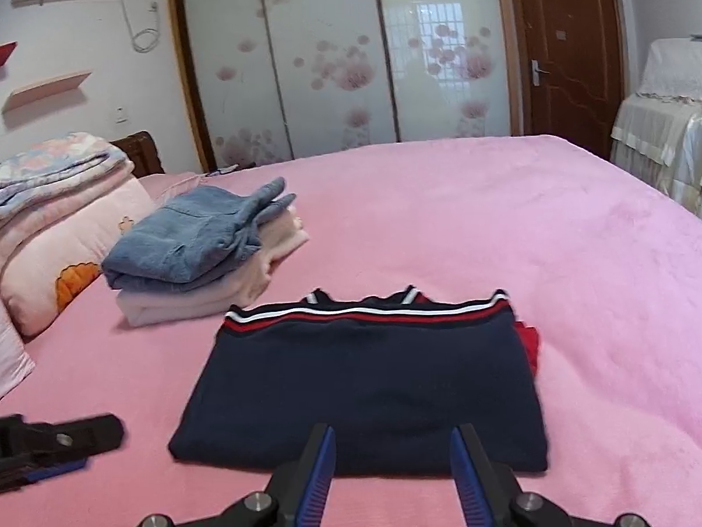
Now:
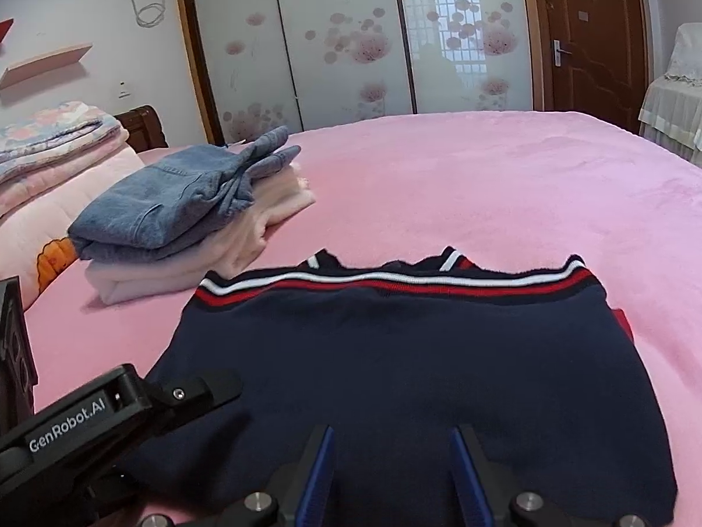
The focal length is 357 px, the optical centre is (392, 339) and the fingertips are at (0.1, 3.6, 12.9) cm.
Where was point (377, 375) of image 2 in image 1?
[354, 377]
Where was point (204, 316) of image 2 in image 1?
[232, 340]
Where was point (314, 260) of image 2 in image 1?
[312, 297]
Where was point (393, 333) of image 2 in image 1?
[365, 350]
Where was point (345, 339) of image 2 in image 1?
[334, 355]
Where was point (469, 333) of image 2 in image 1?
[414, 350]
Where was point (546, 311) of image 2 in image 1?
[473, 332]
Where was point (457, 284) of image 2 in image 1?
[413, 314]
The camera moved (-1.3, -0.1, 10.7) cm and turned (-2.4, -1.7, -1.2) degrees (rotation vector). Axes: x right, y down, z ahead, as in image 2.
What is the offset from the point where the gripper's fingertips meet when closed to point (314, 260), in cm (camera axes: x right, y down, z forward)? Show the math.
In image 1: (312, 297)
Lens distortion: small
With the camera's turn undone = (312, 297) rotated by (2.4, 1.7, 1.2) degrees = (324, 281)
Parallax in y = 281 - 260 = 21 px
Pixels from centre = 281 - 339 = -58 px
Depth = (focal length * move down - pixels from centre * move ahead) / parallax = (357 * (-0.1) - (-58) * 10.7) / 21 = (-35.7 - (-620.6)) / 21 = 584.9 / 21 = 27.9 cm
Right of the camera ~ -6.3 cm
Down from the camera ~ -6.4 cm
From the fingertips = (right, down, depth) - fingertips = (-6.3, -6.4, 27.9) - (0.1, 3.6, 12.9) = (-6.4, -10.0, 15.0) cm
Between the fingers? no
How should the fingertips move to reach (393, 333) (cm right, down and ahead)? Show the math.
In image 1: (365, 350)
Lens distortion: too large to triangulate
Depth by eye ~ 20.5 cm
Right of the camera = (x - centre x) * depth / focal length = (393 - 392) * 20.5 / 357 = 0.1 cm
Down from the camera = (y - centre y) * depth / focal length = (333 - 339) * 20.5 / 357 = -0.3 cm
From the fingertips = (right, down, depth) - fingertips = (0.1, -0.3, 20.5) - (0.1, 3.6, 12.9) = (0.0, -3.9, 7.6) cm
Between the fingers? no
